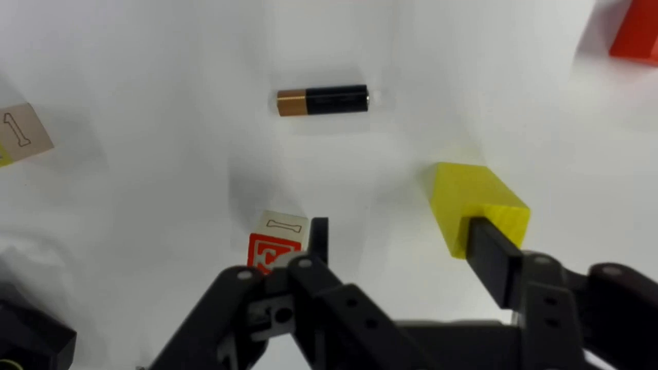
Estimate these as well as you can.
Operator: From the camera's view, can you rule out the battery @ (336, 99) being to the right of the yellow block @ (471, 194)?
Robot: yes
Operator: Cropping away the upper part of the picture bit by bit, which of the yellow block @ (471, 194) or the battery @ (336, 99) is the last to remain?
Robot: the yellow block
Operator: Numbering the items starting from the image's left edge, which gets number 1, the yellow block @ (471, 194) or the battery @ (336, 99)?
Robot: the battery
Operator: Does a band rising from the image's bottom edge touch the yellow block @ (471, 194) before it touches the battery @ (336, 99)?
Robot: yes
